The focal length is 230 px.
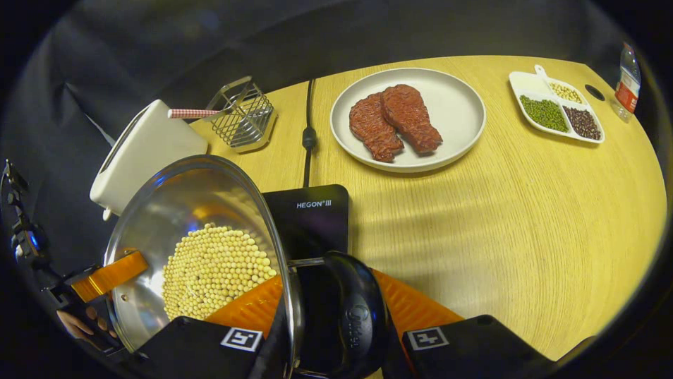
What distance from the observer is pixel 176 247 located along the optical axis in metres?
0.216

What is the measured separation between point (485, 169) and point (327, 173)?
0.190 meters

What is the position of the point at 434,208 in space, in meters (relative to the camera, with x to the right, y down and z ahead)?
(0.099, 0.023, 0.215)

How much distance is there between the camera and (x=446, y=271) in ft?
0.589

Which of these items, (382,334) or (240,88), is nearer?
(382,334)

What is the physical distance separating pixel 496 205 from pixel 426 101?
0.192 metres

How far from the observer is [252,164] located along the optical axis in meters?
0.330

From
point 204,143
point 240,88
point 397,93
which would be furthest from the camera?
point 204,143

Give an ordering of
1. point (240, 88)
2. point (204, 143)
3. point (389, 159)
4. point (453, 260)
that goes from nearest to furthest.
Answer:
1. point (453, 260)
2. point (389, 159)
3. point (240, 88)
4. point (204, 143)

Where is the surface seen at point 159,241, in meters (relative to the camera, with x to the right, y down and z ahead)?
(-0.214, 0.075, 0.206)

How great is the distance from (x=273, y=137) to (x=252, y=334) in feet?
1.096

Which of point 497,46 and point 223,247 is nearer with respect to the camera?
point 223,247

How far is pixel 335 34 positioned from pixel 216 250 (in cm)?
42.9

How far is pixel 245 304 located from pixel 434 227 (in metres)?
0.181

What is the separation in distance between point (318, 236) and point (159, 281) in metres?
0.221

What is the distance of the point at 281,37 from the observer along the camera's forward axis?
32.5cm

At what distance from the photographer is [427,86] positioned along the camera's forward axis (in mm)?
295

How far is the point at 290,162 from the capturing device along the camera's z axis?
30.6 centimetres

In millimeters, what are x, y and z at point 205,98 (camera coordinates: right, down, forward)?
(-329, -256, 456)

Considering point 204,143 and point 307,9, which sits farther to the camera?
point 204,143

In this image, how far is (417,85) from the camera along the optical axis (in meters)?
0.304

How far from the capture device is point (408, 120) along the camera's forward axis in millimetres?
251

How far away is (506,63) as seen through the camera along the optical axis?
0.932 feet
